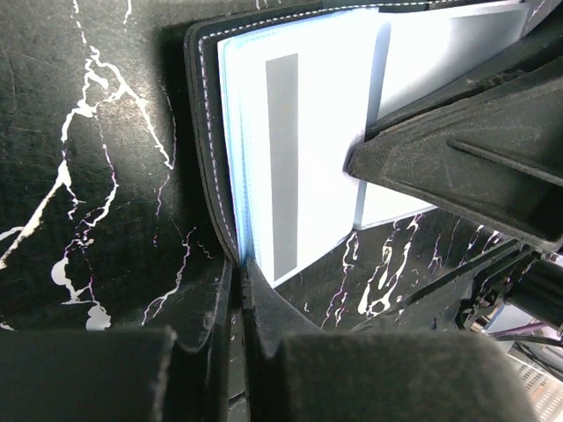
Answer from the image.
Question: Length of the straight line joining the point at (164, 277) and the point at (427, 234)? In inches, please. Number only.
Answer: 7.6

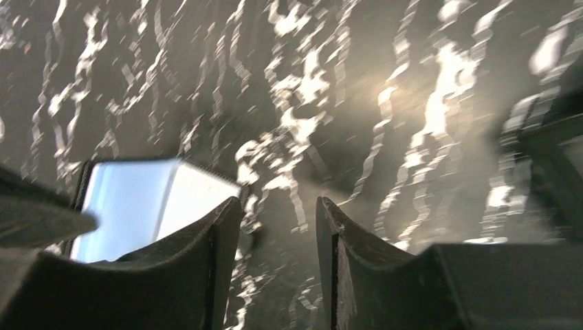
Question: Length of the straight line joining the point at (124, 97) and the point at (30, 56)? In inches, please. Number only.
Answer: 4.7

